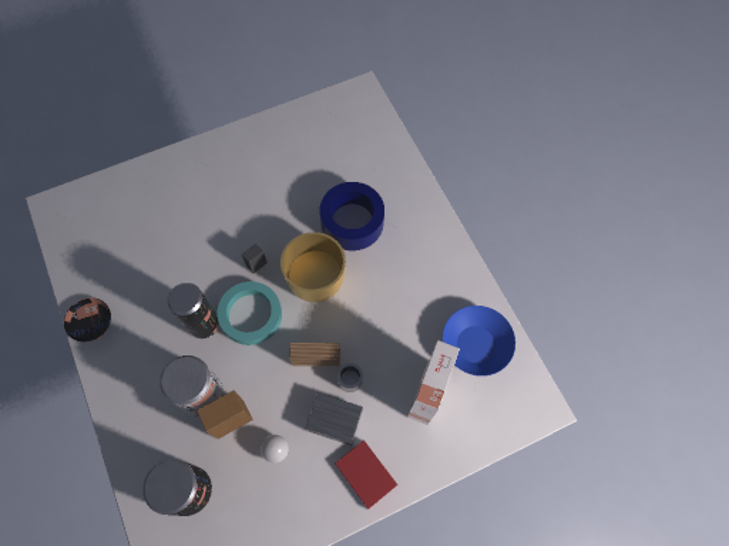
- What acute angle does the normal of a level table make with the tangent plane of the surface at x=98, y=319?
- 89 degrees
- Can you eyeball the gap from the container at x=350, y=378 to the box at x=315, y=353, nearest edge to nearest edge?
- 0.009 m
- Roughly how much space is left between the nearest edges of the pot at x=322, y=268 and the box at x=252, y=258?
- 0.036 m
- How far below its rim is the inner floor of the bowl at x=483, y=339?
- 0.027 m
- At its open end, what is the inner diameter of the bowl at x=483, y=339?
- 0.119 m
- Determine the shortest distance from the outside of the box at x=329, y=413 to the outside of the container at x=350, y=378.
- 0.020 m
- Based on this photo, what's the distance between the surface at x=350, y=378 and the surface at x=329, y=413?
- 0.073 m
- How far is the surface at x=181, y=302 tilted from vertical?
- 90 degrees
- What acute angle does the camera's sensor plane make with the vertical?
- 68 degrees
